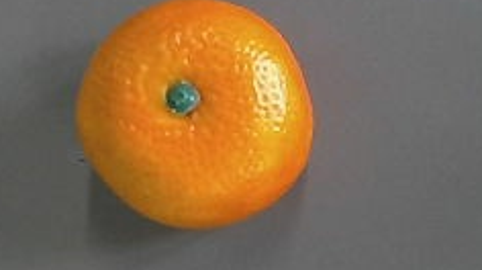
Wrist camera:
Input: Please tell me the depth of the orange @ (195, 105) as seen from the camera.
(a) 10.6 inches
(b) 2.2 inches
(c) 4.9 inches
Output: a
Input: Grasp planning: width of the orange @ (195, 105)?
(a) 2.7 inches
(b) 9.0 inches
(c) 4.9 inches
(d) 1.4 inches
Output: a
